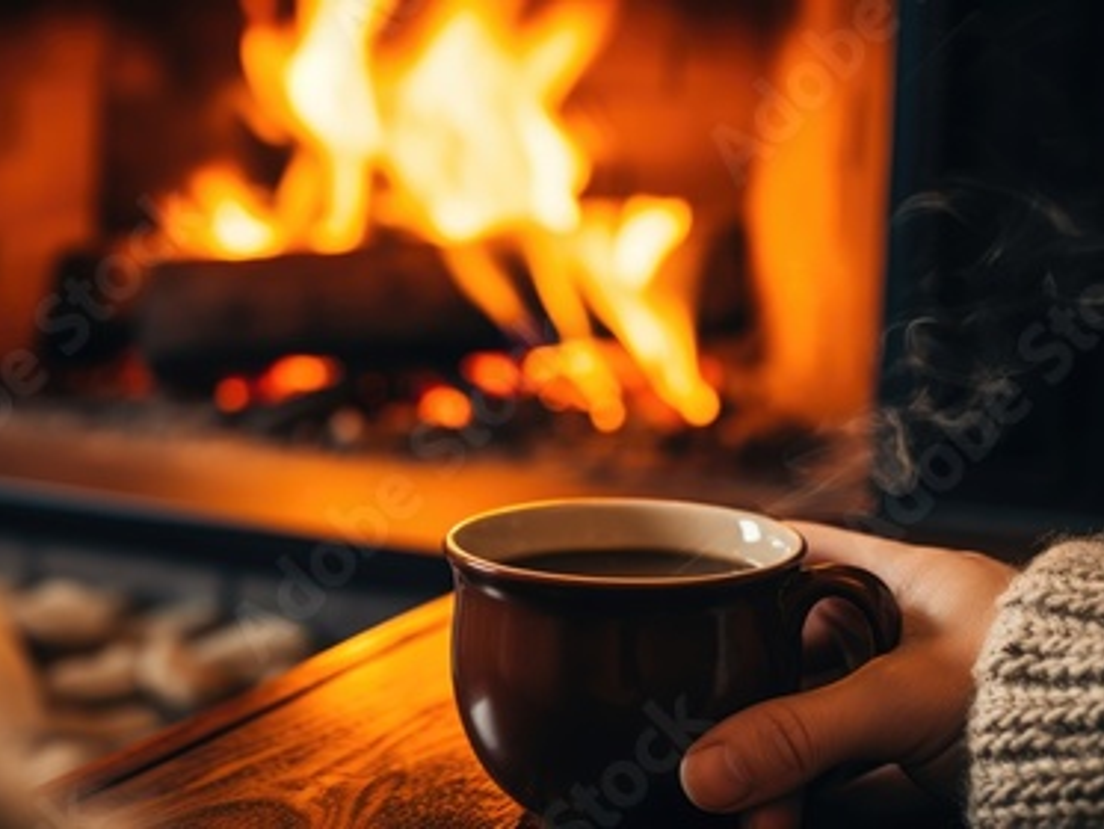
The estimated depth of the mug rim near (620, 581) from the camera is 60.4 cm.
The z-distance from the camera to the mug handle near (847, 593) is 63.3 cm.
The spot at pixel (637, 528) is at a depth of 68.7 cm.
From the mug rim near (620, 581) to the spot at pixel (966, 661) it is 10.9 cm.
The distance separating the spot at pixel (623, 649) and the mug handle near (847, 593) is roughly 6.9 cm.
The segment joining the spot at pixel (637, 528) and the spot at pixel (549, 596) has a length of 8.5 cm.
The range from the camera to the spot at pixel (623, 649) is 60.7 cm.
The z-distance from the camera to the spot at pixel (966, 661) is 64.4 cm.
